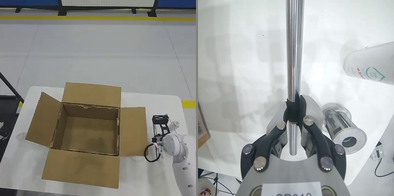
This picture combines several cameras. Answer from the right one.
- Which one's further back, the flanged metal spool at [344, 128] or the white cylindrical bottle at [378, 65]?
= flanged metal spool
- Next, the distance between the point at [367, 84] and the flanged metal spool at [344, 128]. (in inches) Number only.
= 3.8
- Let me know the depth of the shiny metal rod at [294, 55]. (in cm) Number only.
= 8.9
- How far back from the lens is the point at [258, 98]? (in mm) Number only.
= 171
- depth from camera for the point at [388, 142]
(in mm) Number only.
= 862
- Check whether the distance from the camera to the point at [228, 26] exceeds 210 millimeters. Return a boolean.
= false
